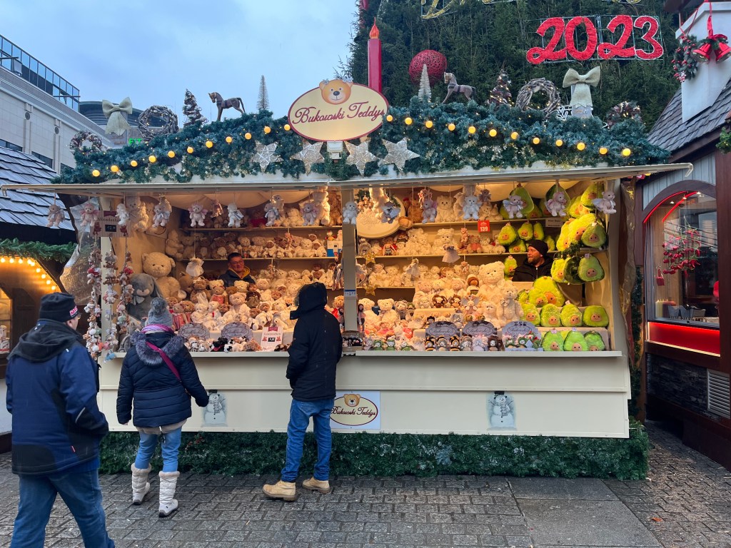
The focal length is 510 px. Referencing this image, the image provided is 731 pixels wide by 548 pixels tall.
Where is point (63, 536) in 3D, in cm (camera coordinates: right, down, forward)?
(-229, 199, 387)

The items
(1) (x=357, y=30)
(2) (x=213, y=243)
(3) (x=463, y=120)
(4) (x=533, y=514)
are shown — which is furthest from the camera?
(1) (x=357, y=30)

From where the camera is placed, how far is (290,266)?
24.9ft

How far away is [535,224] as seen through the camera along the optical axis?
271 inches

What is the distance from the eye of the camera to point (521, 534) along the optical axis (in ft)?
12.3

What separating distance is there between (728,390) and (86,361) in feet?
19.5

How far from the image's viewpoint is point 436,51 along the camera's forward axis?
16469 mm

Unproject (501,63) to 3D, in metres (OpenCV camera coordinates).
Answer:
(4.18, -6.46, 15.62)

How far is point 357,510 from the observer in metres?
4.22

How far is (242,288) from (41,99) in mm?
10623

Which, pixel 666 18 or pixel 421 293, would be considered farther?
pixel 666 18

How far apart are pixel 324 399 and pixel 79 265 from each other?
127 inches

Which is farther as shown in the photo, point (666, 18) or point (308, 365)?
point (666, 18)

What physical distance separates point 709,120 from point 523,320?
9.69 ft

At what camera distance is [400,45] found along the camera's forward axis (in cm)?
1716

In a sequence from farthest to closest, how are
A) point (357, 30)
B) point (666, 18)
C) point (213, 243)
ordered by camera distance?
point (357, 30) → point (666, 18) → point (213, 243)

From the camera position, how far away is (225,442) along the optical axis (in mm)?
5133

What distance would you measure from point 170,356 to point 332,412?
5.78ft

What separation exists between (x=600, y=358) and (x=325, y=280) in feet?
12.1

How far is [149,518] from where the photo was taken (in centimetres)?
414

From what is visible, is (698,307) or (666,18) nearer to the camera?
(698,307)

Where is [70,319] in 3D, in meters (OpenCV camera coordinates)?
(-1.80, 0.28, 3.11)

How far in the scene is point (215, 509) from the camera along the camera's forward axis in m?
4.28
